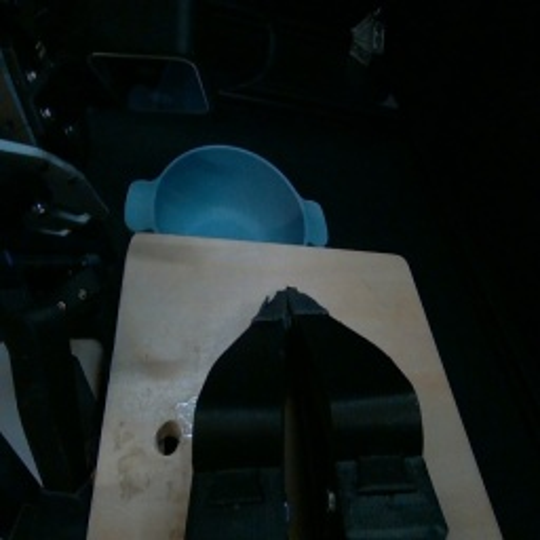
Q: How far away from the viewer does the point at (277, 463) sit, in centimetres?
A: Somewhere near 7.2 cm.
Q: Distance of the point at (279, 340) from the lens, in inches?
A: Close to 4.0 in.
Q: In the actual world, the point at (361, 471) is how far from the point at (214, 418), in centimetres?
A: 3.3 cm
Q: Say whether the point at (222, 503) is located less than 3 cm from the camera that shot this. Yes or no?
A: No
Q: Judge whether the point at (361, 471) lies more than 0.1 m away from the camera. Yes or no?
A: No
